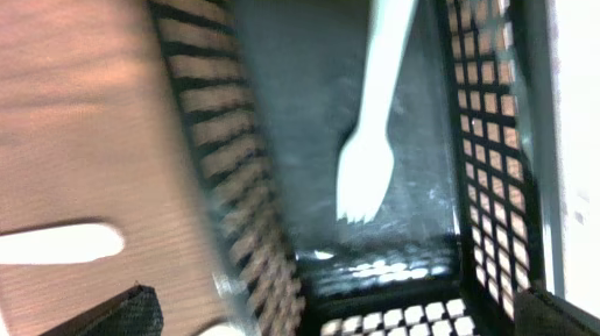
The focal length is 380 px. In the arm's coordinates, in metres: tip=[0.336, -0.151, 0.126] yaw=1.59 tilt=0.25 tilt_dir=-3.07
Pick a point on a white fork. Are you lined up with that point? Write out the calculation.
White fork: pixel (366, 157)
Spot straight below the gripper: (332, 183)
Offset right in the picture ≈ 0.019 m
Offset up in the picture ≈ 0.016 m
Picture right, in the arm's axes = (cos(yaw), sin(yaw)) = (cos(1.59), sin(1.59)) = (-0.019, 1.000)
Picture up, in the arm's axes = (-sin(yaw), cos(yaw)) = (-1.000, -0.019)
Move = offset right * picture right + offset up * picture up = 0.019 * (-0.019, 1.000) + 0.016 * (-1.000, -0.019) = (-0.016, 0.019) m
Target = tip + move = (0.336, -0.151) + (-0.016, 0.019) = (0.320, -0.132) m
Distance to move = sqrt((-0.016)^2 + 0.019^2) = 0.025 m
Lined up (within 0.02 m)? 0.025 >= 0.02, so no
